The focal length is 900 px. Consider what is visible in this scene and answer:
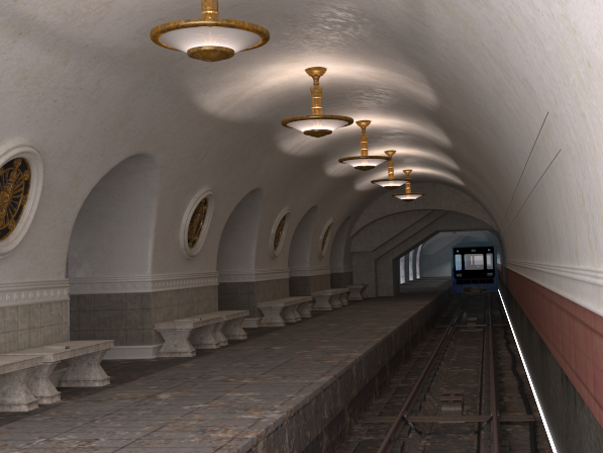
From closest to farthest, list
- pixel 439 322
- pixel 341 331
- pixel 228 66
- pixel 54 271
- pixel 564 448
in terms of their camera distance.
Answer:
1. pixel 564 448
2. pixel 54 271
3. pixel 228 66
4. pixel 341 331
5. pixel 439 322

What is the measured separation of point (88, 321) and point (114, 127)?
3990 millimetres

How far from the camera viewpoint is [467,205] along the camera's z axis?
101 ft

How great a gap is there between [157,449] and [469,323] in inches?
992

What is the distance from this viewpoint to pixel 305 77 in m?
12.9

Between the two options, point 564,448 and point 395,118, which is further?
point 395,118

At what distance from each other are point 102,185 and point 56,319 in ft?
10.1

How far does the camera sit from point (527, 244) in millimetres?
12850

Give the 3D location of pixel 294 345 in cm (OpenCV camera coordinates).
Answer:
(-11, 193, 1465)

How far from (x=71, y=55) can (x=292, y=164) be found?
10083 mm

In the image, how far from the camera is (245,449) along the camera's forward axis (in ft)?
22.0

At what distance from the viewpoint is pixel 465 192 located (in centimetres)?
3031

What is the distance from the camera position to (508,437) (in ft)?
37.9

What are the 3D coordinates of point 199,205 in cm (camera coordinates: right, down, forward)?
(-175, -36, 1559)

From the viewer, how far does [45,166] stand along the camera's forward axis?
32.4 ft

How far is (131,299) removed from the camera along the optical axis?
13.6 m

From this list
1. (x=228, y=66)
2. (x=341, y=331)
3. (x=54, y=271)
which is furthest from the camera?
(x=341, y=331)

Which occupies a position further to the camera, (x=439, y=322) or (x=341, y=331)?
(x=439, y=322)

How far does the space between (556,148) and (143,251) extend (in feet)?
28.6

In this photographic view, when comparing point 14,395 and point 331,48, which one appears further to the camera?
point 331,48

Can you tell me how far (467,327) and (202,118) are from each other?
791 inches

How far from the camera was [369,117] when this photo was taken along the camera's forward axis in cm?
1675

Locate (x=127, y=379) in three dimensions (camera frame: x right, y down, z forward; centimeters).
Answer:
(-207, 183, 1095)
